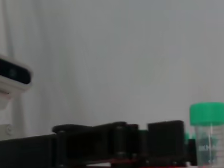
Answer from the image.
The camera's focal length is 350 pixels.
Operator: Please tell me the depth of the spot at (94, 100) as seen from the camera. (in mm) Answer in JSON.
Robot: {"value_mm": 928}
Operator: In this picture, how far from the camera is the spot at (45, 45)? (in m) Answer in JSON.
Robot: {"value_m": 1.088}
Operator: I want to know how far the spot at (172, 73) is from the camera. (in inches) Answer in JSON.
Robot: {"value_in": 28.6}
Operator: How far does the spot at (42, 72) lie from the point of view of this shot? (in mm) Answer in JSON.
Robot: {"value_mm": 1108}
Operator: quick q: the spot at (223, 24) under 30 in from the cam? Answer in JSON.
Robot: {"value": true}
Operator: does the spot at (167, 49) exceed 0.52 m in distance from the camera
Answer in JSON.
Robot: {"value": true}
